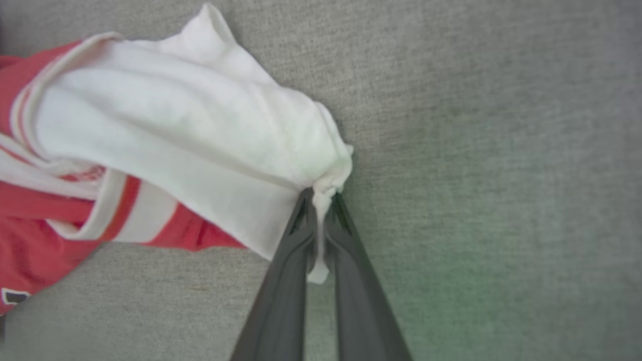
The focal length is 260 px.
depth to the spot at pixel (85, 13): 10.6 cm
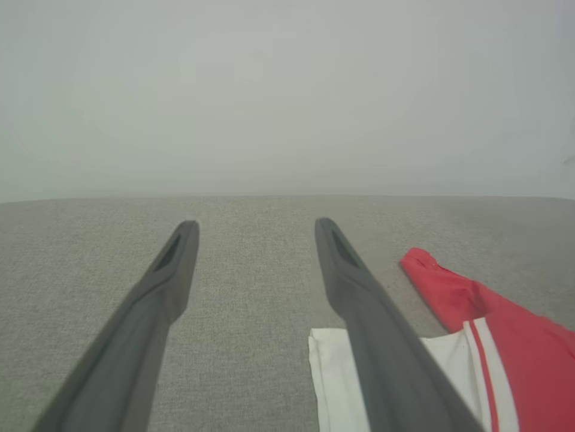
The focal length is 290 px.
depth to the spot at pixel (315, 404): 19.4 cm
